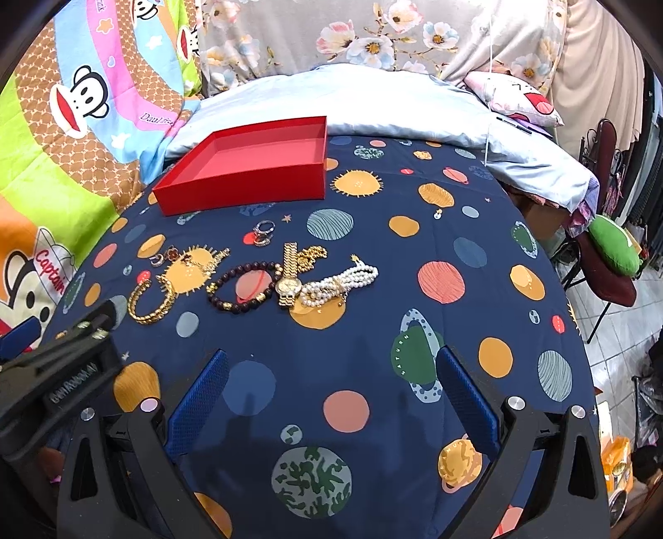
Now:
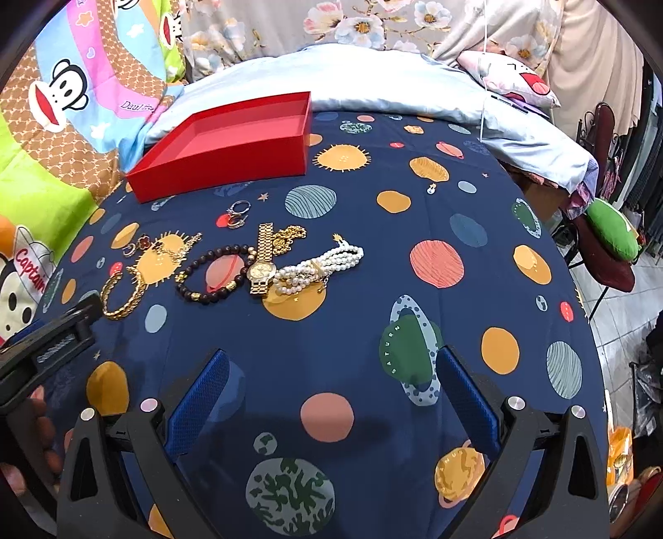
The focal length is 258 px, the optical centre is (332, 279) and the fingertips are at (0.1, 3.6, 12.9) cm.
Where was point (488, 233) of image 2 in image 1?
[487, 254]
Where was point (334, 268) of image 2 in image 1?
[353, 285]
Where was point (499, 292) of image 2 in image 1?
[495, 307]
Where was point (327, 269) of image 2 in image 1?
[347, 285]
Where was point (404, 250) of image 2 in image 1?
[412, 270]
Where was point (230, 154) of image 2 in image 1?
[253, 176]
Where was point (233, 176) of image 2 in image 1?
[256, 196]
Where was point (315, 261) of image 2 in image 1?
[336, 278]
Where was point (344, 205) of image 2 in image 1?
[360, 228]
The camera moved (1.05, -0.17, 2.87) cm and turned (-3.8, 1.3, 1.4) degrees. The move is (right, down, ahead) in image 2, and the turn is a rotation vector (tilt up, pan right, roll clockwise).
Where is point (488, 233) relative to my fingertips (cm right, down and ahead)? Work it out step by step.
Same point in image 1: (487, 254)
Lens distortion: too large to triangulate
Depth by eye ≈ 21.4 cm
Right of the camera ≈ 15.1 cm
Down from the camera ≈ -4.5 cm
Offset = (right, down, depth) − fingertips = (15.1, -4.5, 21.4) − (0.1, 3.6, 12.9) = (15.0, -8.1, 8.5) cm
Between the fingers? no
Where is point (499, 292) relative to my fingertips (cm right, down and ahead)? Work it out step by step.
Same point in image 1: (495, 307)
Lens distortion: too large to triangulate
Depth by eye ≈ 17.5 cm
Right of the camera ≈ 13.3 cm
Down from the camera ≈ 1.1 cm
Offset = (right, down, depth) − fingertips = (13.3, 1.1, 17.5) − (0.1, 3.6, 12.9) = (13.2, -2.5, 4.6) cm
Between the fingers? no
